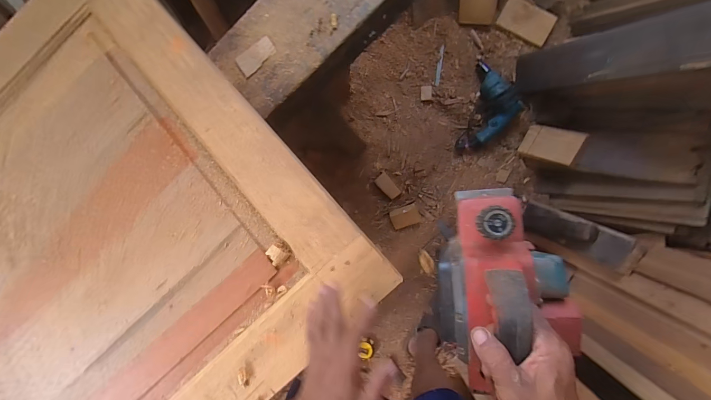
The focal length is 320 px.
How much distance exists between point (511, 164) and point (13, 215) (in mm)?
1241

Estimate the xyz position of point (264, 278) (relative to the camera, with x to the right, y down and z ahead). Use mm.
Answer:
(-146, 126, 512)

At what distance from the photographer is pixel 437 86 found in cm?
108.1

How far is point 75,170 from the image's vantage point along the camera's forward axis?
22.41 inches

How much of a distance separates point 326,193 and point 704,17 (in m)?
0.769

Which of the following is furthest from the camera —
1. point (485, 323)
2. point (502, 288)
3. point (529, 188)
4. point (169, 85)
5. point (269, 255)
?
point (529, 188)

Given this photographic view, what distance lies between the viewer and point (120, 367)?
536 mm

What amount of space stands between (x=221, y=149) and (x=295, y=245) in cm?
20.3

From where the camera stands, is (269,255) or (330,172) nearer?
(269,255)

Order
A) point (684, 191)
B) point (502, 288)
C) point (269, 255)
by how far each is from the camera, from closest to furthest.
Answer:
point (502, 288)
point (269, 255)
point (684, 191)

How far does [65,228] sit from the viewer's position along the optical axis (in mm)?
569

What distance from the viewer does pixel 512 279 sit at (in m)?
0.327

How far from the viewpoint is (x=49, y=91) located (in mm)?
600

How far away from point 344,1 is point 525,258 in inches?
20.51

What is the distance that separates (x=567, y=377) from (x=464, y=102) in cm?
92.8

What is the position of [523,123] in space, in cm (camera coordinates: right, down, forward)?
(54.0, -24.5, 102.1)

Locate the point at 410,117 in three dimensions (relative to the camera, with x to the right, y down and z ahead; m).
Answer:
(0.190, -0.288, 1.108)

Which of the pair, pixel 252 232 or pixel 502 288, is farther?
pixel 252 232

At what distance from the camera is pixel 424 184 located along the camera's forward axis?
1108mm

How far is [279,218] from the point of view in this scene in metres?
0.511

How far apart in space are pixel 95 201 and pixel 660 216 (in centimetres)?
123.5

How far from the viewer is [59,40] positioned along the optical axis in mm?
600

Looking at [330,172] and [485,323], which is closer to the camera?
[485,323]
